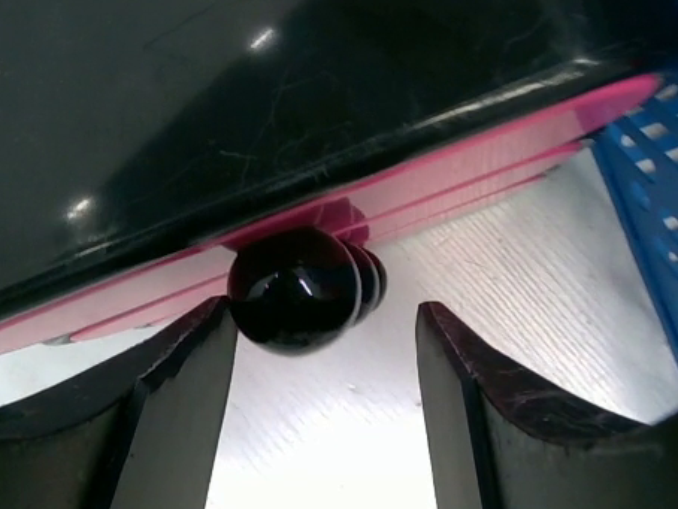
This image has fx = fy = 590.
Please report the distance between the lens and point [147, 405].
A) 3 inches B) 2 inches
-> A)
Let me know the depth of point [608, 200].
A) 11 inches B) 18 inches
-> A)
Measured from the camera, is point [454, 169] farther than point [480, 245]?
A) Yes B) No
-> B)
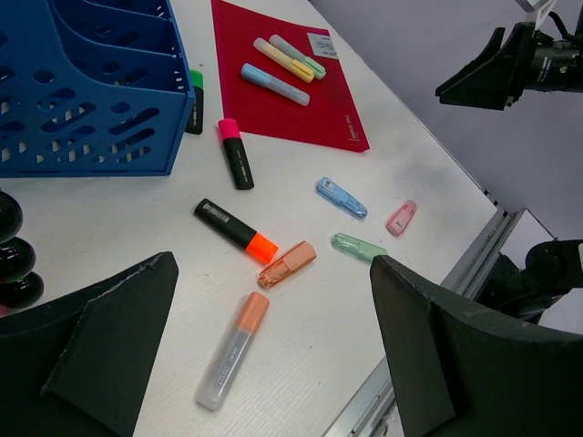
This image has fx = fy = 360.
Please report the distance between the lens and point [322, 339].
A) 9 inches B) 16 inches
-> B)
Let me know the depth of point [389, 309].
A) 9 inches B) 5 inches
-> B)
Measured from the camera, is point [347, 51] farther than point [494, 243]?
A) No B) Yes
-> B)
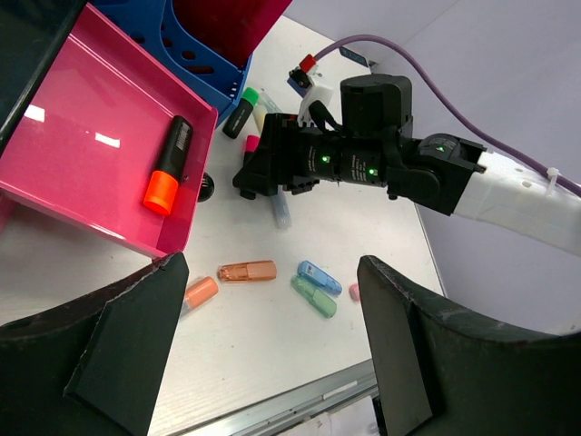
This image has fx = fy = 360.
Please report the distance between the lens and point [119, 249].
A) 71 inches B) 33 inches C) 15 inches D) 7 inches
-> C)
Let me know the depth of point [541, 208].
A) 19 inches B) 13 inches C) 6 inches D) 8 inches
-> B)
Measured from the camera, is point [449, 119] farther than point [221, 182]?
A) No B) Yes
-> B)
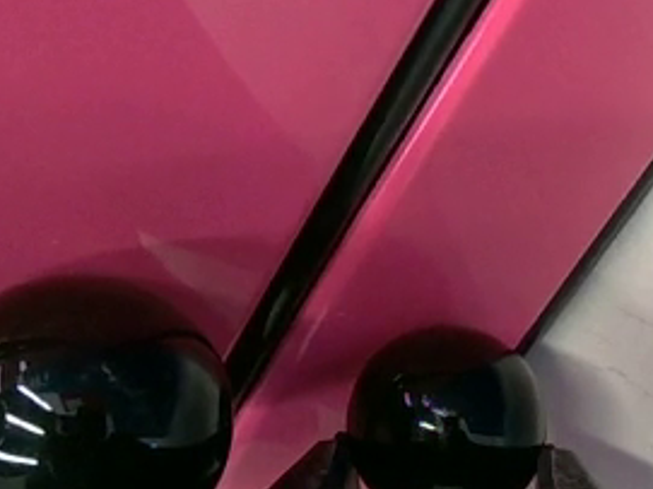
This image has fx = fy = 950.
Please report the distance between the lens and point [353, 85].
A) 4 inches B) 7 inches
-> A)
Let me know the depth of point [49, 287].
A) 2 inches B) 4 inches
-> B)
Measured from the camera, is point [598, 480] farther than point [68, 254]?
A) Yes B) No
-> A)
